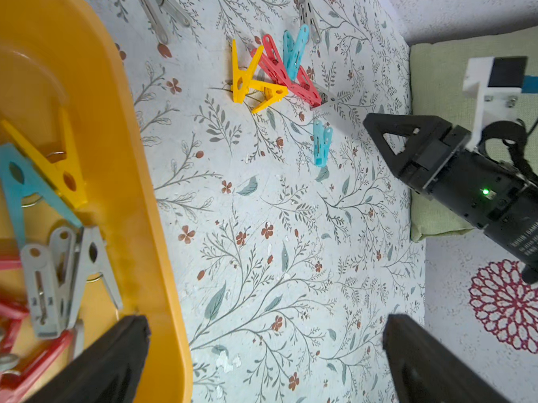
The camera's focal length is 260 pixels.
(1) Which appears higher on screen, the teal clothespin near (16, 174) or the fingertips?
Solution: the teal clothespin near (16, 174)
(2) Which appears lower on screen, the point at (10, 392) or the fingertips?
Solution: the point at (10, 392)
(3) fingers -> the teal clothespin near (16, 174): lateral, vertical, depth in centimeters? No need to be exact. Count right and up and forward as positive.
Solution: -14, 3, 7
